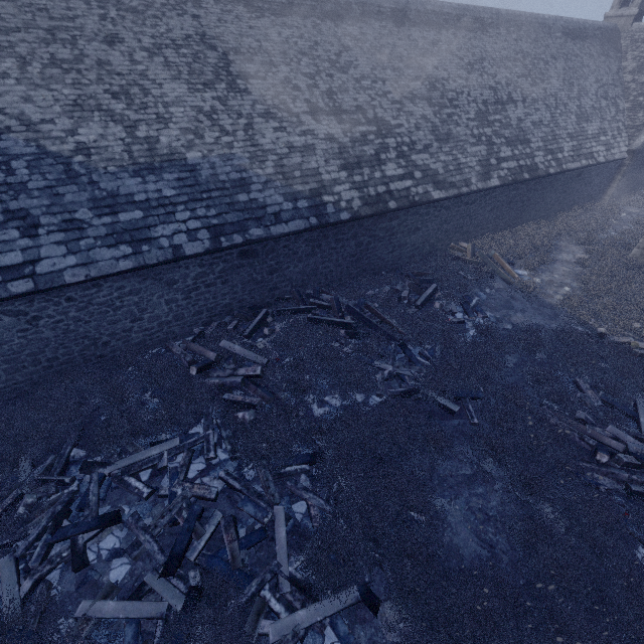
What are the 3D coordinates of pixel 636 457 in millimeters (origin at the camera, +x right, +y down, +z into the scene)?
(6516, 2804, 6672)

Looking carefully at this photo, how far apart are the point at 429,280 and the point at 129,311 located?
32.7ft

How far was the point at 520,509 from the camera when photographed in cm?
605

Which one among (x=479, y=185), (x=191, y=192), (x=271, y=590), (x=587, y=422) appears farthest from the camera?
(x=479, y=185)

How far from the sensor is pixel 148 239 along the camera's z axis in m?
8.14

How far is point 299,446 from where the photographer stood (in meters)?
6.98

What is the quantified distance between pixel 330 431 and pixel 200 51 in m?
11.7

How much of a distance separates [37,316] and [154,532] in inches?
222

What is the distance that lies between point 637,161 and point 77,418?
97.3 feet

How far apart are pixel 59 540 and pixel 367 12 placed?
1935 centimetres

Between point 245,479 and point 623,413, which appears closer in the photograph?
point 245,479

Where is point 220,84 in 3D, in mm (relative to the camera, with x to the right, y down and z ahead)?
(-3087, -7264, 9828)

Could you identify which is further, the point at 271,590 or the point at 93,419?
the point at 93,419

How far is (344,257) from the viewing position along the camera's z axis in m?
11.6

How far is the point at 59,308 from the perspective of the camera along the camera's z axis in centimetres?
771

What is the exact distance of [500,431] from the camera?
290 inches

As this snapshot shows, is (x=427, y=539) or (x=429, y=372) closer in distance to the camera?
(x=427, y=539)

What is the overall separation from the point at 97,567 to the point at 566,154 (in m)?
23.1

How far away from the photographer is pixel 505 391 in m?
8.16

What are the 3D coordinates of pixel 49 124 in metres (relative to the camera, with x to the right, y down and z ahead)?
(-6.60, -4.80, 7.81)

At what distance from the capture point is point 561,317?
11.2m

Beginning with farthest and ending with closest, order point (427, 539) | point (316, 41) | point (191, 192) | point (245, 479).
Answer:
point (316, 41) → point (191, 192) → point (245, 479) → point (427, 539)

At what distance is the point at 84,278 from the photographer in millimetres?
7453
